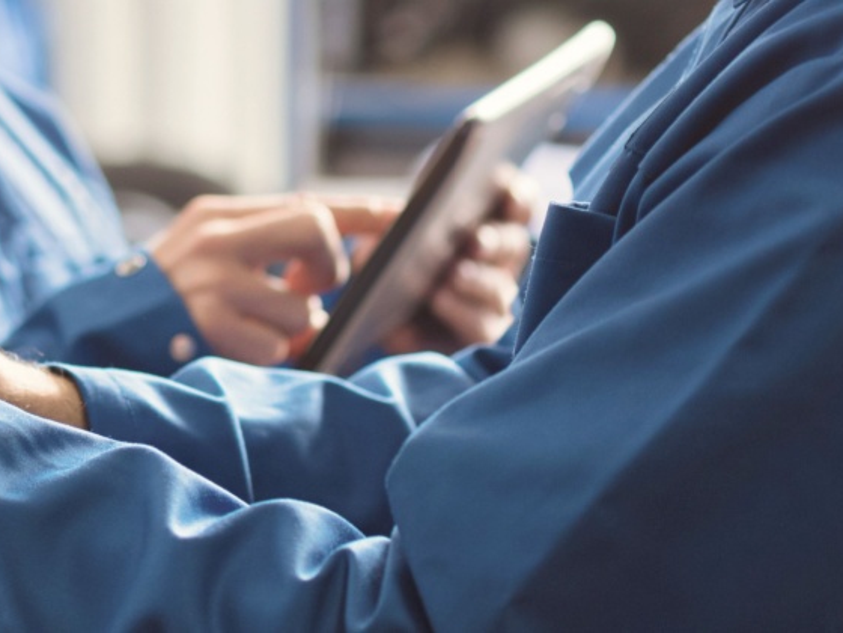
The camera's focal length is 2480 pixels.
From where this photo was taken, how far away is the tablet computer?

1.24 meters

